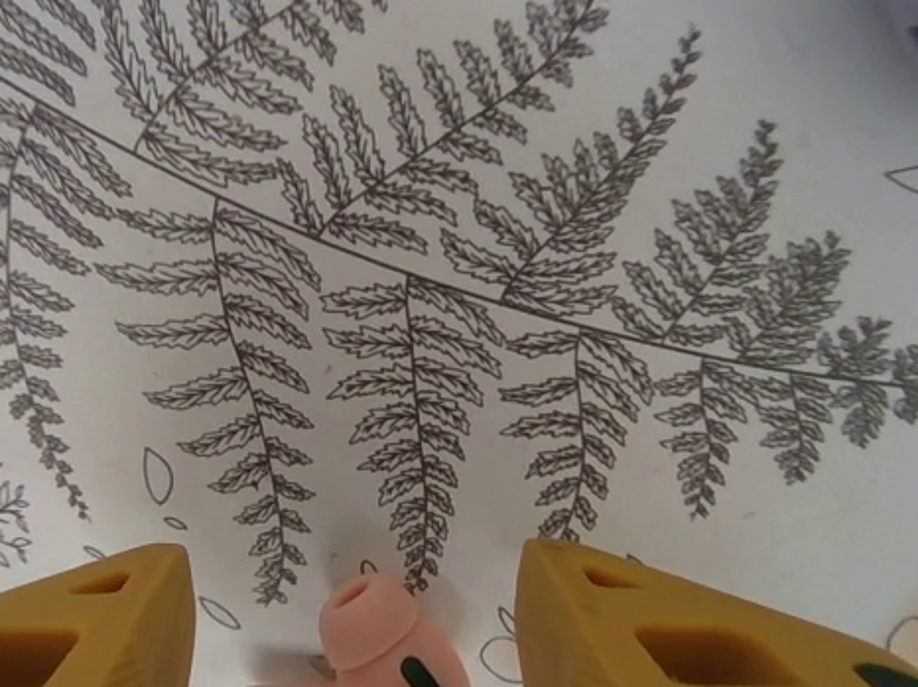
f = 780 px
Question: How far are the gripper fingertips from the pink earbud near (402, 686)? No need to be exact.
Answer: 2 cm

